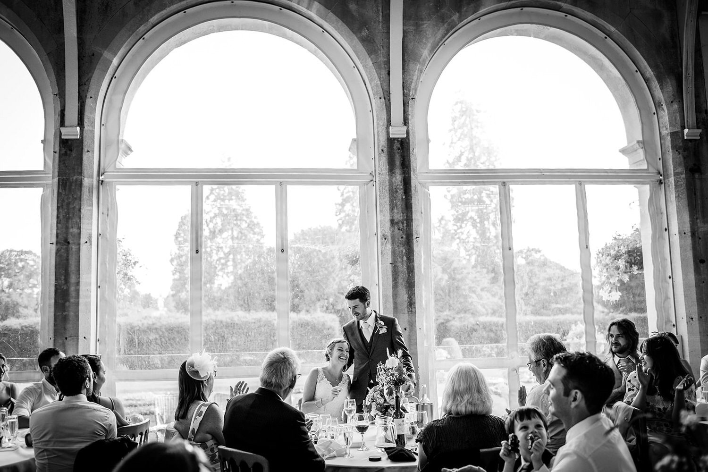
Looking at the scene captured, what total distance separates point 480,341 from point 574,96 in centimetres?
341

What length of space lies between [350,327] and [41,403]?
276 cm

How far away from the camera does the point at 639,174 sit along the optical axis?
7.52 m

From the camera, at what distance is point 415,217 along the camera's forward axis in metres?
6.82

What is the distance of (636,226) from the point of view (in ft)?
24.7

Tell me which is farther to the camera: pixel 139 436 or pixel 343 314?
pixel 343 314

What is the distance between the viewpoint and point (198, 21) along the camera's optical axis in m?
7.12

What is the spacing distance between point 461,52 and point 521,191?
192 centimetres

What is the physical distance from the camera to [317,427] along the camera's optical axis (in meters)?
3.90

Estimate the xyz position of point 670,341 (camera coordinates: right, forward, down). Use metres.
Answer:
(2.04, 3.83, 0.68)

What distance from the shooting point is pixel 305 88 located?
24.1 feet

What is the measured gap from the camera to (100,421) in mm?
3320

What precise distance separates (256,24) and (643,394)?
5.85 meters

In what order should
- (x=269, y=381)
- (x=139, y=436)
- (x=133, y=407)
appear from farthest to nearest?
(x=133, y=407)
(x=139, y=436)
(x=269, y=381)

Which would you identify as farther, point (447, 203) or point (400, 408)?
point (447, 203)

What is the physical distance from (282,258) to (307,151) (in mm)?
1351

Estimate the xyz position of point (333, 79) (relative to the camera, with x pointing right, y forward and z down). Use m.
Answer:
(-0.25, 7.43, -1.95)

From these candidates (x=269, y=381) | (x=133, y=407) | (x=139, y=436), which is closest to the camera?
(x=269, y=381)

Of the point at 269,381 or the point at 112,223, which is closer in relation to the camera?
the point at 269,381

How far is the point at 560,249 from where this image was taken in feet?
24.0

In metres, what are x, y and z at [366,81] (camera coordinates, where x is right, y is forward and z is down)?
(0.15, 7.13, -1.85)

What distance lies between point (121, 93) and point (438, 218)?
13.2 feet

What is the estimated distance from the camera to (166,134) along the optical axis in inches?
279
